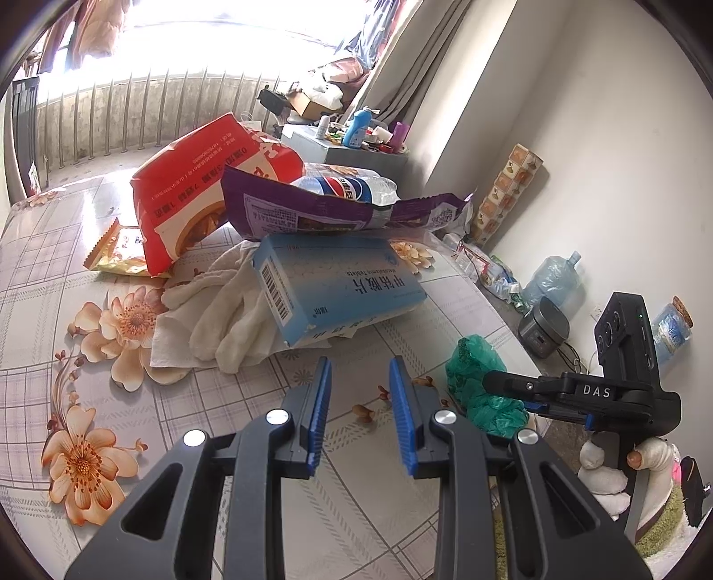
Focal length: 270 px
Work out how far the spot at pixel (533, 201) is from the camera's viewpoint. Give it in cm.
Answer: Somewhere near 138.2cm.
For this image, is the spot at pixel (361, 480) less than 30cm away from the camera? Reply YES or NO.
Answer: YES
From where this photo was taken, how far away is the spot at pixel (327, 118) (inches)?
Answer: Close to 36.4in.
